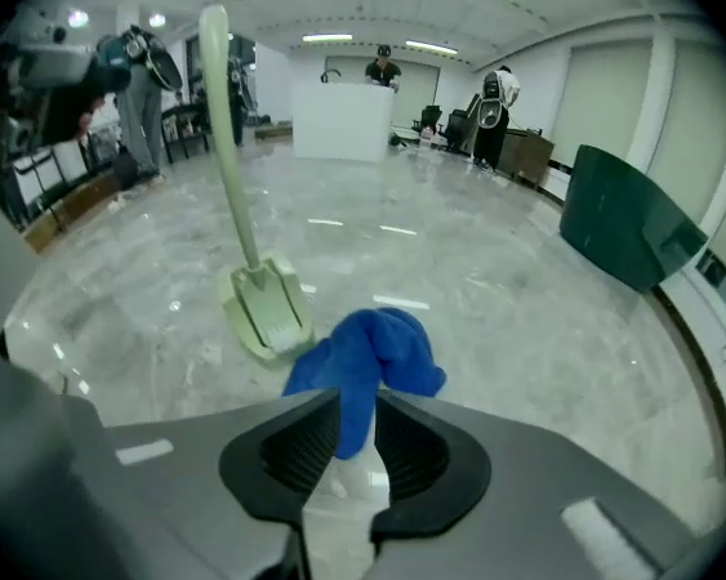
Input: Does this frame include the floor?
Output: Yes.
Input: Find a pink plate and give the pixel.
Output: No pink plate in view.
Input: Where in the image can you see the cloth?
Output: (377, 344)
